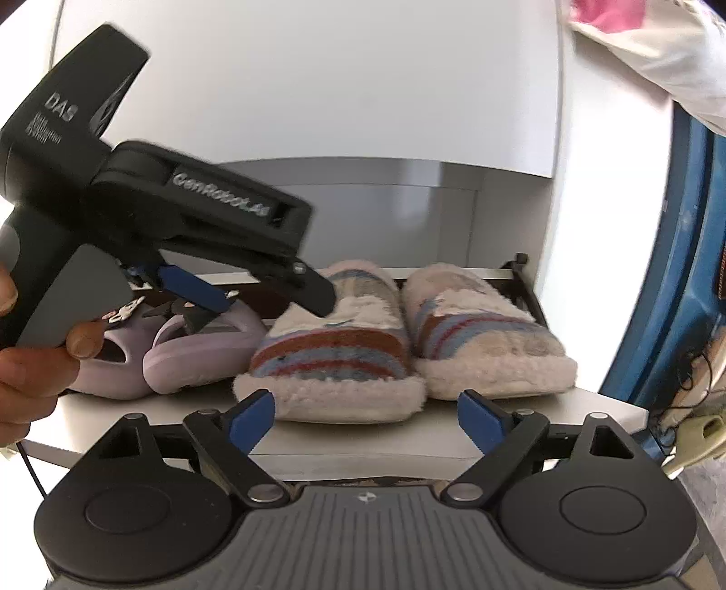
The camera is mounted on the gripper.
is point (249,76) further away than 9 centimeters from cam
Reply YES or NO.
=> YES.
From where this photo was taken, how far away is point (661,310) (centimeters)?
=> About 35.2 centimeters.
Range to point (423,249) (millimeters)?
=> About 445 millimeters.
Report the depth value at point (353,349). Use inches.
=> About 7.1 inches.
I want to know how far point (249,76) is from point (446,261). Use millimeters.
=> About 348 millimeters.
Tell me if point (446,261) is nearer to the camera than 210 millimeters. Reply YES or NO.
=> NO.
